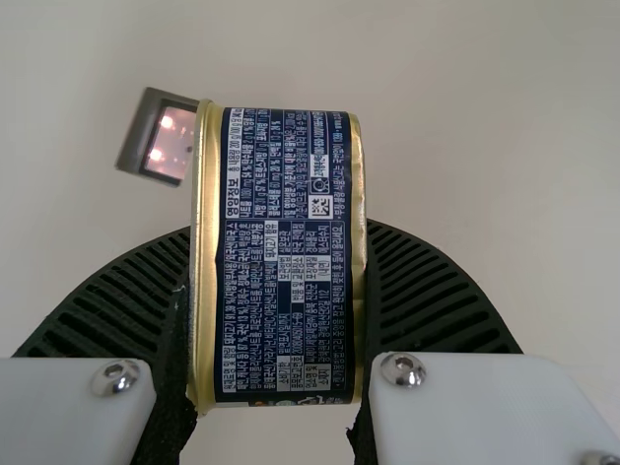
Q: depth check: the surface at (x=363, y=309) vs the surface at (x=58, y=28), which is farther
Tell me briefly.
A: I think the surface at (x=58, y=28).
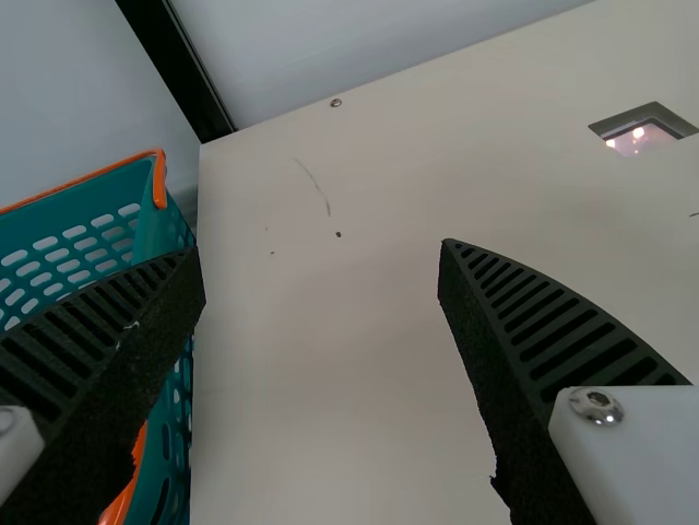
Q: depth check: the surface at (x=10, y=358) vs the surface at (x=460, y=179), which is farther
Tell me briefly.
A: I think the surface at (x=460, y=179).
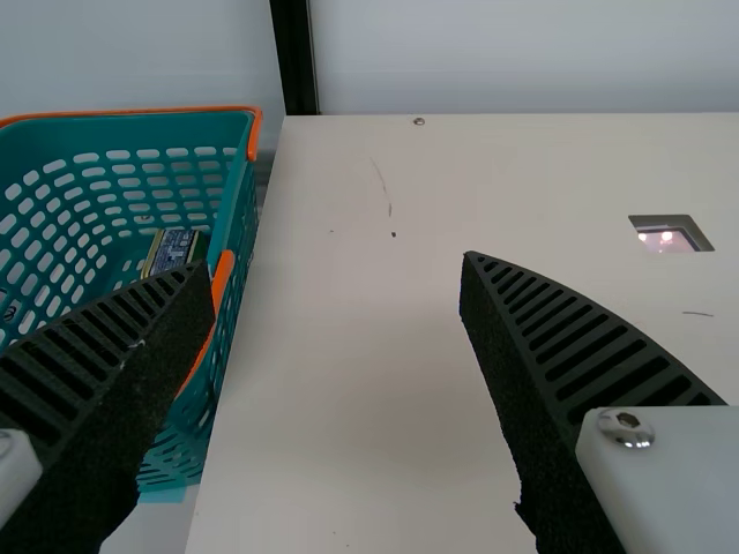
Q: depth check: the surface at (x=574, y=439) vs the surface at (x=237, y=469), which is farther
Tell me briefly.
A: I think the surface at (x=237, y=469).
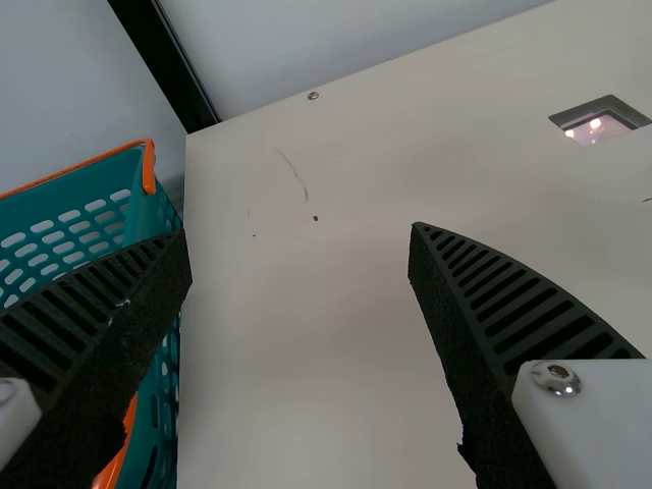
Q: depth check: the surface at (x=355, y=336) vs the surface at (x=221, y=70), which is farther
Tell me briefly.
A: I think the surface at (x=221, y=70).
